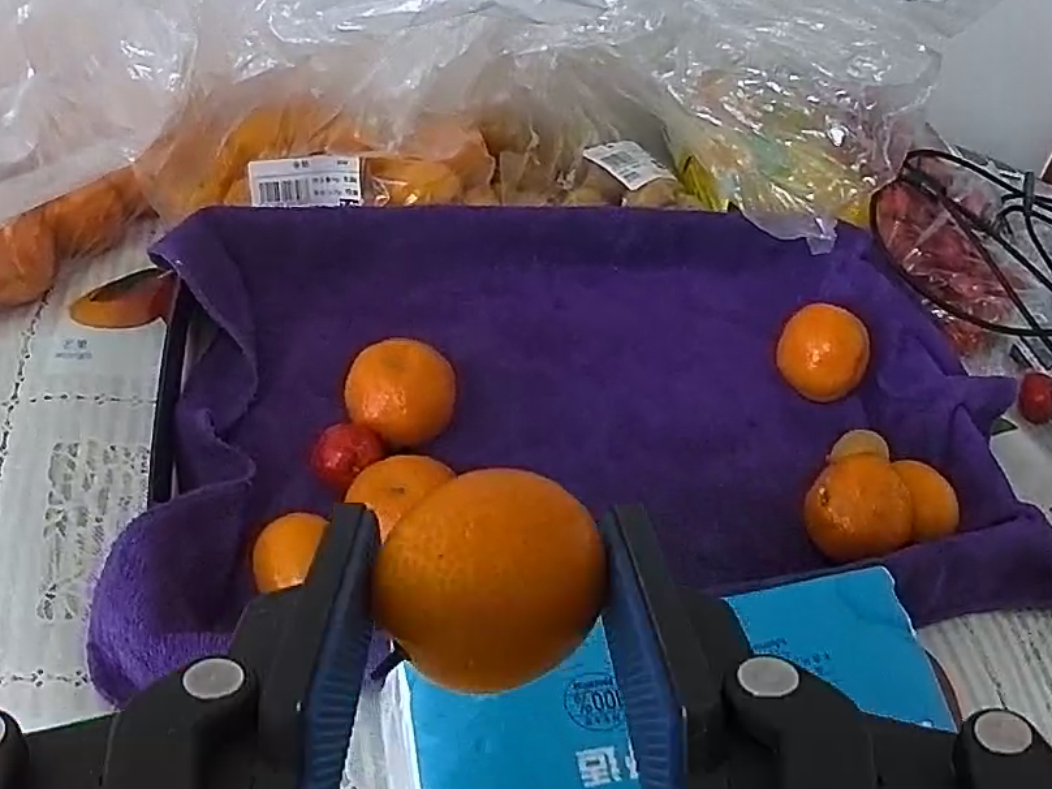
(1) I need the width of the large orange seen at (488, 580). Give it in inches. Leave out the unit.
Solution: 1.2
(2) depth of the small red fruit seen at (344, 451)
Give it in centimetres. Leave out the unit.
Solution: 26.8
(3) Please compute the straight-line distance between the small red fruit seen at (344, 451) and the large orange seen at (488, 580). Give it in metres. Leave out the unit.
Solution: 0.175
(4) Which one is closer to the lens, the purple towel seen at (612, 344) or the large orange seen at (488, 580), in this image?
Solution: large orange
